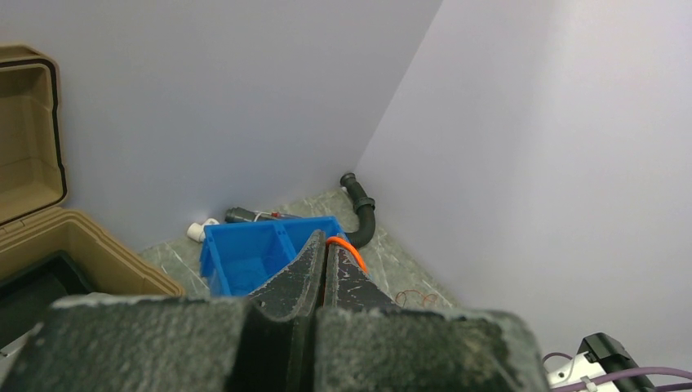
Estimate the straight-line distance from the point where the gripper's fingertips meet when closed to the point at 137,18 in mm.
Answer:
465

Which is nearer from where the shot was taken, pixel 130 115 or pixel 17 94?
pixel 17 94

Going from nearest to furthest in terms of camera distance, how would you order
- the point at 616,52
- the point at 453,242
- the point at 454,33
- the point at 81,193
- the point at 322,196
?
the point at 81,193 → the point at 616,52 → the point at 454,33 → the point at 453,242 → the point at 322,196

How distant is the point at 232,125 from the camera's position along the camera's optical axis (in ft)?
2.21

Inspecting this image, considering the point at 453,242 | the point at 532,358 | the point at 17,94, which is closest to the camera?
the point at 532,358

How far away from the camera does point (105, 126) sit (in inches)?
20.05

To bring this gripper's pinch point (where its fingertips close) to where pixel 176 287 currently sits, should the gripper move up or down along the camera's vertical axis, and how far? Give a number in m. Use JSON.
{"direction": "down", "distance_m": 0.111}

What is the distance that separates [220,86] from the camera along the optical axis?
0.60 meters

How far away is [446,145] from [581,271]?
0.43 metres

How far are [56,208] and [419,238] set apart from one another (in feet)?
2.78

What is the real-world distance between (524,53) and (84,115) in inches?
32.52

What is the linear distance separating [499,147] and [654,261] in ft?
1.25

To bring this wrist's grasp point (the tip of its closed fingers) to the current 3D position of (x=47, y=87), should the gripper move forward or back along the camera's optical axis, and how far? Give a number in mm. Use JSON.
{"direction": "forward", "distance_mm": 259}

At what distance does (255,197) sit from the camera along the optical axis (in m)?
0.88

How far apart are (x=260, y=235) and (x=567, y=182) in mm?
677

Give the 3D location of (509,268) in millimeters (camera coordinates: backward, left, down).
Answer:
(-891, -418, 178)

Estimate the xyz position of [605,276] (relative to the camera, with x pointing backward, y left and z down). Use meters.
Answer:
(-0.757, -0.567, 0.170)

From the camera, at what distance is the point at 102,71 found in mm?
458

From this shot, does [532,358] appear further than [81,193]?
No

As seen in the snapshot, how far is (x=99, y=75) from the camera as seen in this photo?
1.507 ft

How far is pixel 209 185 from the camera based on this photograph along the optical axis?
0.74 metres

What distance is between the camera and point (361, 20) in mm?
719

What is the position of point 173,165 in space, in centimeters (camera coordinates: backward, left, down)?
(-64.2, 31.5, -6.0)

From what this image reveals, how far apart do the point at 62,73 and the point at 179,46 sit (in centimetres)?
14.8

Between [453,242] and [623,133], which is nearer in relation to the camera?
[623,133]

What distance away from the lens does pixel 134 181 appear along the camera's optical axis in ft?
1.99

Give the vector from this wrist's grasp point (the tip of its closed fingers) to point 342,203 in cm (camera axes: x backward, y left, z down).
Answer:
(-94.8, 0.3, 0.0)
